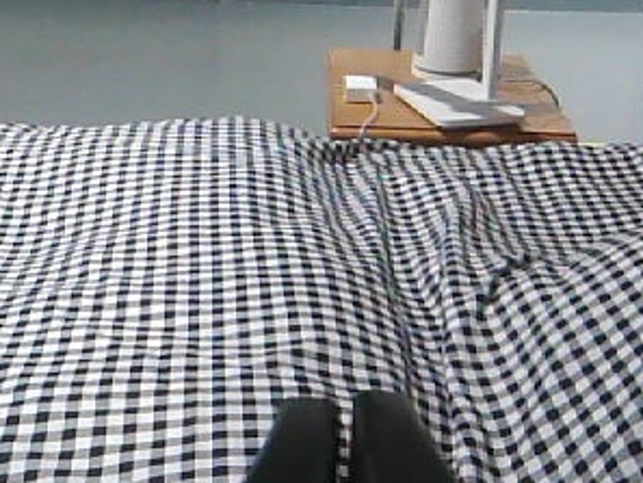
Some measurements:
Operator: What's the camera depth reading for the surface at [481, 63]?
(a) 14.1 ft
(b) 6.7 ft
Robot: (b) 6.7 ft
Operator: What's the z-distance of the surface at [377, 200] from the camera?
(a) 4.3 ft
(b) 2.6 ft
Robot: (a) 4.3 ft
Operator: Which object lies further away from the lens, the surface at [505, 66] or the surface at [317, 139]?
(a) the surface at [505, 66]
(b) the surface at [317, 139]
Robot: (a) the surface at [505, 66]
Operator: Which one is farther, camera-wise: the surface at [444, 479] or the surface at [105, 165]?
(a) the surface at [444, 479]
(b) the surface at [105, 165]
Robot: (b) the surface at [105, 165]
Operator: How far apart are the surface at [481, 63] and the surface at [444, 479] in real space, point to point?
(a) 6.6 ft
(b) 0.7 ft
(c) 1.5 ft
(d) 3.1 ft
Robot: (a) 6.6 ft
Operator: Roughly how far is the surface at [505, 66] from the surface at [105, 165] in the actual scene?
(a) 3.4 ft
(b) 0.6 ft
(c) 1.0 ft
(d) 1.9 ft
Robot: (a) 3.4 ft
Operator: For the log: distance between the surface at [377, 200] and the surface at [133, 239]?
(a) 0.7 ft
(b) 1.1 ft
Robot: (b) 1.1 ft
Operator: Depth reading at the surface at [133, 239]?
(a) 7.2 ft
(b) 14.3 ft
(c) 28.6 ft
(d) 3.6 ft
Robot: (d) 3.6 ft
